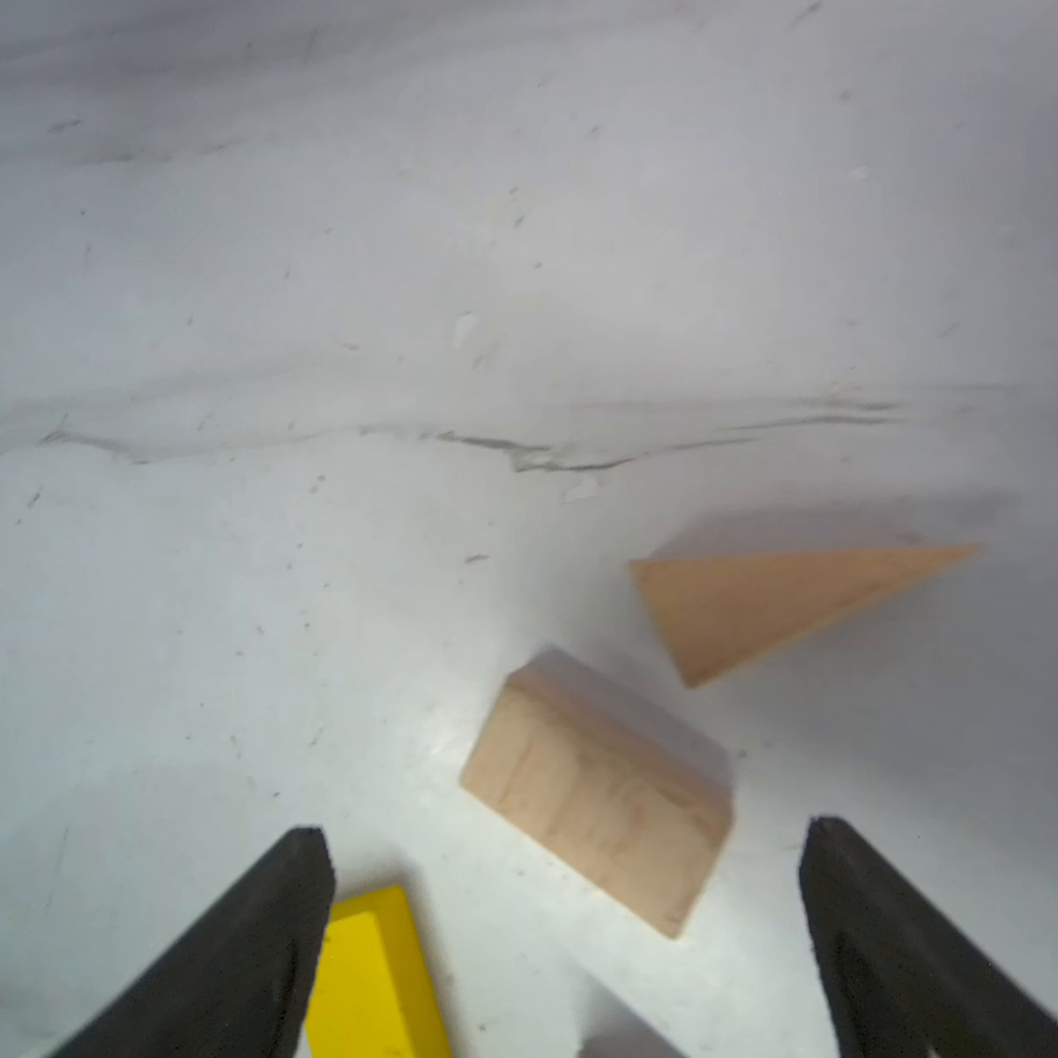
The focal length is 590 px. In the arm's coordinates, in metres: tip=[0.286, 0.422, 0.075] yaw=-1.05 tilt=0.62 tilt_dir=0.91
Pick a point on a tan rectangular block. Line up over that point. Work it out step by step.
Tan rectangular block: pixel (593, 793)
Spot straight below the gripper: (614, 776)
Error right in the image ≈ -0.005 m
Error up in the image ≈ -0.004 m
Image right, in the arm's axes = (cos(yaw), sin(yaw)) = (cos(-1.05), sin(-1.05)) = (0.498, -0.867)
Image up, in the arm's axes = (-sin(yaw), cos(yaw)) = (0.867, 0.498)
Move = error right × image right + error up × image up = -0.005 × (0.498, -0.867) + (-0.004) × (0.867, 0.498) = (-0.006, 0.002) m
New position = tip + move = (0.286, 0.422) + (-0.006, 0.002) = (0.280, 0.424) m
Distance to move = √((-0.006)² + 0.002²) = 0.006 m
Lined up already (within 0.02 m)? 0.006 < 0.02, so yes
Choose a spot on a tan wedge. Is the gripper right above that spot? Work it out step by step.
Tan wedge: pixel (776, 599)
Spot straight below the gripper: (614, 776)
Error right in the image ≈ 0.036 m
Error up in the image ≈ 0.038 m
Image right, in the arm's axes = (cos(yaw), sin(yaw)) = (cos(-1.05), sin(-1.05)) = (0.498, -0.867)
Image up, in the arm's axes = (-sin(yaw), cos(yaw)) = (0.867, 0.498)
Move = error right × image right + error up × image up = 0.036 × (0.498, -0.867) + 0.038 × (0.867, 0.498) = (0.051, -0.012) m
New position = tip + move = (0.286, 0.422) + (0.051, -0.012) = (0.337, 0.410) m
Distance to move = √(0.051² + (-0.012)²) = 0.052 m
Lined up (within 0.02 m)? 0.052 ≥ 0.02, so no
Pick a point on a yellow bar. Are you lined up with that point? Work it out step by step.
Yellow bar: pixel (374, 981)
Spot straight below the gripper: (614, 776)
Error right in the image ≈ -0.063 m
Error up in the image ≈ -0.053 m
Image right, in the arm's axes = (cos(yaw), sin(yaw)) = (cos(-1.05), sin(-1.05)) = (0.498, -0.867)
Image up, in the arm's axes = (-sin(yaw), cos(yaw)) = (0.867, 0.498)
Move = error right × image right + error up × image up = -0.063 × (0.498, -0.867) + (-0.053) × (0.867, 0.498) = (-0.077, 0.028) m
New position = tip + move = (0.286, 0.422) + (-0.077, 0.028) = (0.209, 0.450) m
Distance to move = √((-0.077)² + 0.028²) = 0.082 m
Lined up (within 0.02 m)? 0.082 ≥ 0.02, so no
